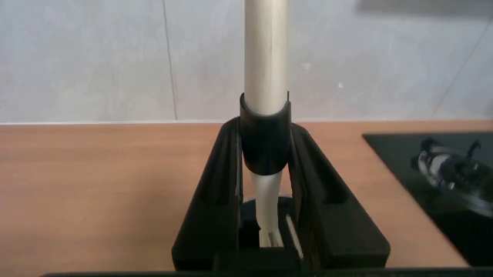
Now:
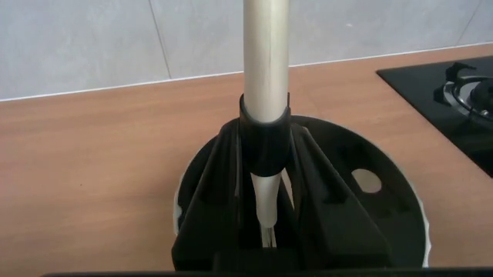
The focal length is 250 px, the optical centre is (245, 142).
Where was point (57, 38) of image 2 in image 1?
[78, 74]
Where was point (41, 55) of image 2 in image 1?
[60, 85]
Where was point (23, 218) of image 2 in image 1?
[24, 249]
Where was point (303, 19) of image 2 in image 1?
[302, 83]
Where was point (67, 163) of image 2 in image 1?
[72, 195]
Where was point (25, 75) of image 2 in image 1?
[39, 101]
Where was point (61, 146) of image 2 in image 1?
[67, 177]
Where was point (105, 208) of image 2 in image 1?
[105, 246]
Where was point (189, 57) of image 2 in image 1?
[196, 102]
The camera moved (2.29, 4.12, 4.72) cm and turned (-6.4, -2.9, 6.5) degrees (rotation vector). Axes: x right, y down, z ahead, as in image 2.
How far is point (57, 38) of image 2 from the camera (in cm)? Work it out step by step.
Match in image 1: (78, 74)
Lens distortion: small
Corrected for the turn = (78, 74) rotated by (6.4, 2.9, -6.5) degrees = (83, 65)
Disparity in y = 65 - 38 = 27 px
Pixels from centre = 65 - 142 = -77 px
Depth = (focal length * move down - pixels from centre * move ahead) / disparity = (250 * 4.12 - (-77) * 4.72) / 27 = (1030 - (-363.44)) / 27 = 1393.44 / 27 = 51.6 cm
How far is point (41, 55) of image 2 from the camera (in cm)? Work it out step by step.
Match in image 1: (60, 85)
Lens distortion: small
Corrected for the turn = (60, 85) rotated by (6.4, 2.9, -6.5) degrees = (68, 78)
Disparity in x = 68 - 41 = 27 px
Pixels from centre = 68 - 245 = -177 px
Depth = (focal length * move right - pixels from centre * move ahead) / disparity = (250 * 2.29 - (-177) * 4.72) / 27 = (572.5 - (-835.44)) / 27 = 1407.94 / 27 = 52.1 cm
